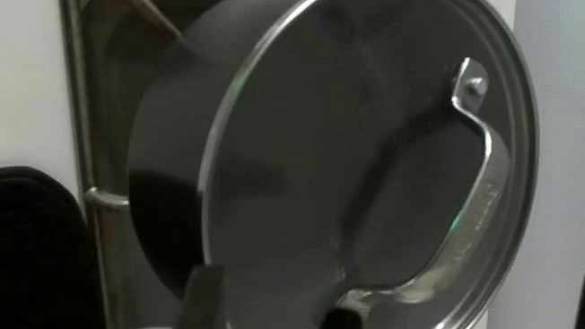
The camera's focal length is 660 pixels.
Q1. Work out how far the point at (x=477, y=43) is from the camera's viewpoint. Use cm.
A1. Depth: 27.2 cm.

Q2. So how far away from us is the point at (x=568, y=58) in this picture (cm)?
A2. The point at (x=568, y=58) sits about 45.3 cm away.

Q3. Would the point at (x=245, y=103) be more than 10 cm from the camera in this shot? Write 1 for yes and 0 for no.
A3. 1

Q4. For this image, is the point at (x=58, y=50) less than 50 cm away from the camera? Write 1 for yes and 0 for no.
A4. 1

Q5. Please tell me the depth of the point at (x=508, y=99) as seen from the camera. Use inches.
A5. Roughly 11.3 in.

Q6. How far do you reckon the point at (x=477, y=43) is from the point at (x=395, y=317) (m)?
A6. About 0.122 m apart.

